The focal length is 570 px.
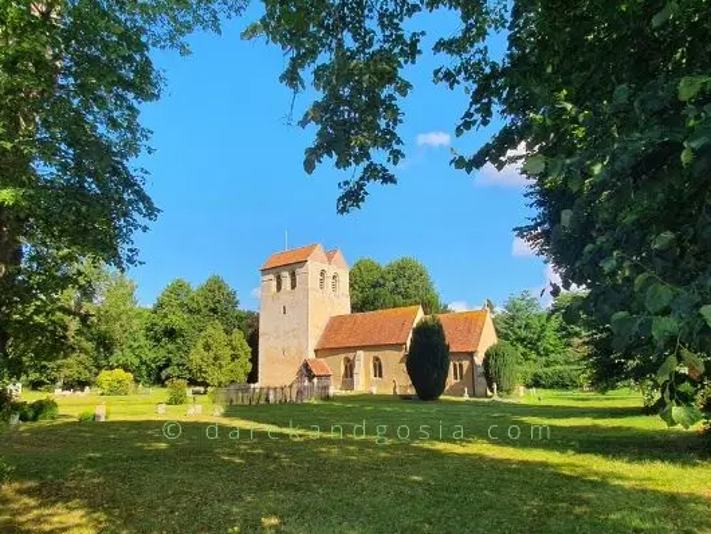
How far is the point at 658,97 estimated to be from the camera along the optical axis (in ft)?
7.02

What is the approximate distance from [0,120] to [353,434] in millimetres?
12539

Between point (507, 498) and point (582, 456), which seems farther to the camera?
point (582, 456)

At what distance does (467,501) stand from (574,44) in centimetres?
671

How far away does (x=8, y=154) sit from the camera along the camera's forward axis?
8.48 meters

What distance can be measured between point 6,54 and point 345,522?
773 centimetres

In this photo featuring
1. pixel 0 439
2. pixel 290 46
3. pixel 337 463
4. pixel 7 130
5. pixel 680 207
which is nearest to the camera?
pixel 680 207

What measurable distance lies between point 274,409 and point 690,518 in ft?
71.4

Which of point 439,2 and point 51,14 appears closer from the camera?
point 439,2

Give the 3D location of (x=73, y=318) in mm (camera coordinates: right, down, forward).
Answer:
(-5167, 957, 10170)

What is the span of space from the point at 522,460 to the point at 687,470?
3006 mm

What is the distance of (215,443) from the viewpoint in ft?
48.5

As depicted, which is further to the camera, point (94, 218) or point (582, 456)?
point (582, 456)

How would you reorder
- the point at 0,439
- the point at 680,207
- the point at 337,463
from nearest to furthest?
1. the point at 680,207
2. the point at 337,463
3. the point at 0,439

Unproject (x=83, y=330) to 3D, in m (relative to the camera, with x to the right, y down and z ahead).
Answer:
(-4.59, 1.09, 9.39)

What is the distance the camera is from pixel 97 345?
9818mm

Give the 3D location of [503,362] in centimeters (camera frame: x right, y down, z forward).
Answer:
(1021, 671, 3942)

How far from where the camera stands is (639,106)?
2177mm

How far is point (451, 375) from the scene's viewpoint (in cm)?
4406

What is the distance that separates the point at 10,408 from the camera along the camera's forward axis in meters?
8.71

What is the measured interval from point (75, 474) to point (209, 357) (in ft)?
116

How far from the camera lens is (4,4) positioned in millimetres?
7835

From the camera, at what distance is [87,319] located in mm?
9335
